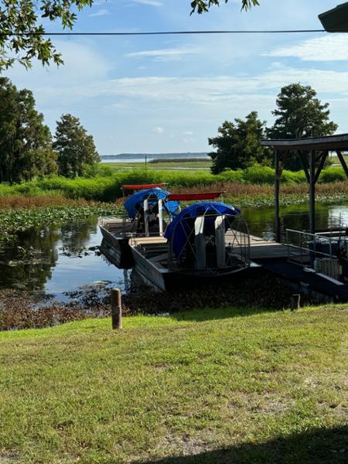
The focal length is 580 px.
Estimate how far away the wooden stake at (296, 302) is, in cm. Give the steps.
Edges: (295, 293), (295, 310)
True size ≈ 35.4 cm
Size in the image = 310 − 293 = 17 px
Depth = focal length × true size / size in the image = 580 × 35.4 / 17 = 1207.8 cm
